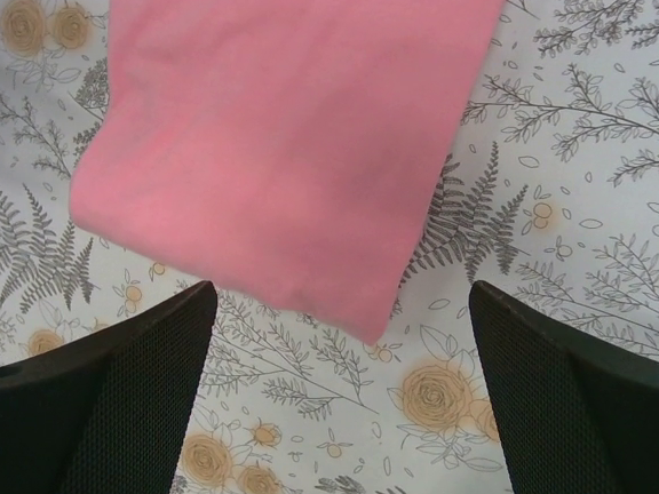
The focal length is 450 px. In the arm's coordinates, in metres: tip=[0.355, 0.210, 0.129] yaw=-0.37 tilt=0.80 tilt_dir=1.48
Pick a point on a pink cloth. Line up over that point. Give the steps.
Pink cloth: at (291, 87)
Going straight down, the gripper lands at: (391, 250)
Offset right in the image ≈ -0.055 m
Offset up in the image ≈ 0.087 m
Image right, in the arm's axes = (cos(yaw), sin(yaw)) = (cos(-0.37), sin(-0.37)) = (0.932, -0.362)
Image up, in the arm's axes = (-sin(yaw), cos(yaw)) = (0.362, 0.932)
Move = offset right × image right + offset up × image up = -0.055 × (0.932, -0.362) + 0.087 × (0.362, 0.932) = (-0.020, 0.101) m
Goal = tip + move = (0.355, 0.210) + (-0.020, 0.101) = (0.335, 0.311) m
Distance to move = √((-0.020)² + 0.101²) = 0.103 m
Lined up before the move (within 0.02 m)? 0.103 ≥ 0.02, so no
